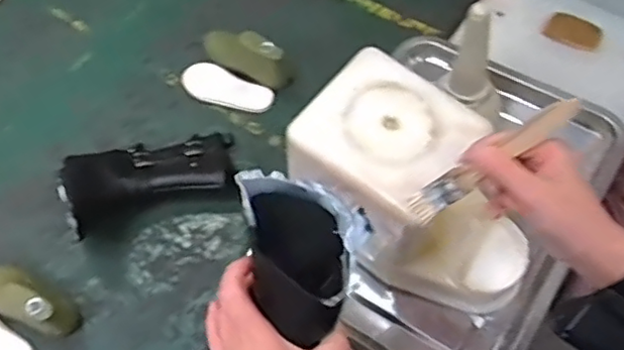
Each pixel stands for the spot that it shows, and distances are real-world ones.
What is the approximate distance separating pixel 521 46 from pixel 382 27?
0.19 m

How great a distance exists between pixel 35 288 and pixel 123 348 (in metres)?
0.12

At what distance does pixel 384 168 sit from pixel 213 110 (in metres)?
0.38

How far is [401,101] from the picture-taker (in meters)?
0.58

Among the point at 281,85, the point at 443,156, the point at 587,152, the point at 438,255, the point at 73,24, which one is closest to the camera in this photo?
the point at 443,156

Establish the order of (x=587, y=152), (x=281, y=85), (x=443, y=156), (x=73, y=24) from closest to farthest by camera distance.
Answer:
1. (x=443, y=156)
2. (x=587, y=152)
3. (x=281, y=85)
4. (x=73, y=24)

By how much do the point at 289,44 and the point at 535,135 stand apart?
501mm

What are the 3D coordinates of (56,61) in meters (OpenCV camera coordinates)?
(-0.372, -0.166, 0.928)

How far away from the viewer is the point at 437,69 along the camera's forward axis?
80.2 cm

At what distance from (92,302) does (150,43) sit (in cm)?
39.1

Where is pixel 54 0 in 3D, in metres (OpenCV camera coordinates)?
(-0.392, -0.266, 0.973)

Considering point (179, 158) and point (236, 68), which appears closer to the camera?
point (179, 158)

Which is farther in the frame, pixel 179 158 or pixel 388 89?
pixel 179 158

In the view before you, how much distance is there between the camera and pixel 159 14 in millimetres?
942

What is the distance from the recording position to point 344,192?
1.929ft

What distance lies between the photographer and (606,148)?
2.366 feet

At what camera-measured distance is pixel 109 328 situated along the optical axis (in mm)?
720

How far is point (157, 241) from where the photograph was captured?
768mm

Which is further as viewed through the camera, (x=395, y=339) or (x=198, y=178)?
(x=198, y=178)

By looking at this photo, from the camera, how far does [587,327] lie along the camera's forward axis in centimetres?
44.3

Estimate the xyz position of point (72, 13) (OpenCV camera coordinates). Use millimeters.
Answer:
(-359, -242, 958)

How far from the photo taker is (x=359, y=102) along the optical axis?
0.58 m

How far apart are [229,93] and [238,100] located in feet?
0.06
